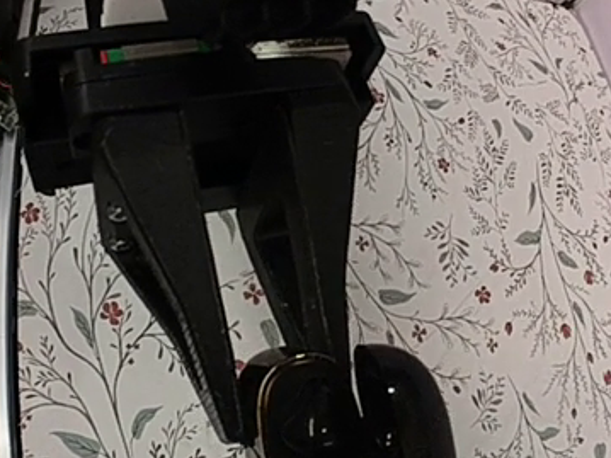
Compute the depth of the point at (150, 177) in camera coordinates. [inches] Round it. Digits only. 5
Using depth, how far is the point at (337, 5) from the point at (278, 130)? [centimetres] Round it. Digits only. 4
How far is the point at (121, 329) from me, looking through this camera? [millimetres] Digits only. 379
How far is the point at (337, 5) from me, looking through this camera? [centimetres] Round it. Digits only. 10
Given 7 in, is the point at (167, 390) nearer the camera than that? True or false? false
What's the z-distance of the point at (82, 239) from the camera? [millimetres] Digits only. 390
